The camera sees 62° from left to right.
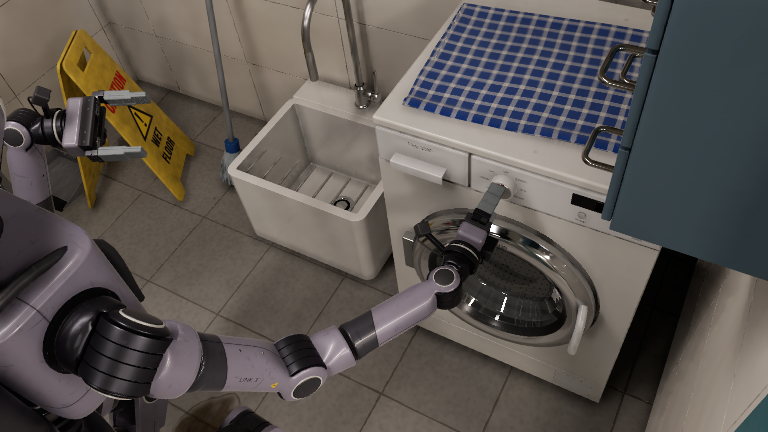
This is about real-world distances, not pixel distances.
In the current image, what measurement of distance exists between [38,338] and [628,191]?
2.284 ft

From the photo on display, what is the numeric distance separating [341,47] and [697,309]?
1291 mm

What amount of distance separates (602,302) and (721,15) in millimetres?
987

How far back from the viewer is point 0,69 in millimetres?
2294

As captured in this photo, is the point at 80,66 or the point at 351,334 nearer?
the point at 351,334

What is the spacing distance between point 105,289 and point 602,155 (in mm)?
862

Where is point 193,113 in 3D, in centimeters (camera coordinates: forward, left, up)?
(268.2, 80.1, 43.1)

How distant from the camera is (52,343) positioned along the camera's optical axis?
780mm

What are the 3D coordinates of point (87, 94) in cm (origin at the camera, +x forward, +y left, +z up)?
(200.9, 93.4, 38.3)

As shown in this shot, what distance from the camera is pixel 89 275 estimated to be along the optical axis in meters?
0.81

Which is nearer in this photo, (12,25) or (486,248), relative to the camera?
(486,248)

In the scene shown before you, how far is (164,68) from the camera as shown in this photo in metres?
2.69

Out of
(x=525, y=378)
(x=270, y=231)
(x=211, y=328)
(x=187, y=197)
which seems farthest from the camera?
(x=187, y=197)

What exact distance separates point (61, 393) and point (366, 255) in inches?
46.70

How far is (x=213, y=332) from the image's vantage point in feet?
6.57

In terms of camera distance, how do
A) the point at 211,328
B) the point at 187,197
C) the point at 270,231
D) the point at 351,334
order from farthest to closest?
the point at 187,197
the point at 270,231
the point at 211,328
the point at 351,334

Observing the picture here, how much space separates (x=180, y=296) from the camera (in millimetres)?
2104

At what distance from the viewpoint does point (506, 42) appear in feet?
4.60

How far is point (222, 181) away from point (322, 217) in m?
0.65

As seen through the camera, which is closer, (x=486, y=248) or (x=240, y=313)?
(x=486, y=248)

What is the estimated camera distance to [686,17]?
0.49 metres

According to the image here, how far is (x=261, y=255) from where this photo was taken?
7.138ft

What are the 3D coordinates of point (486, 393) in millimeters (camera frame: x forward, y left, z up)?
(1792, -288, -499)
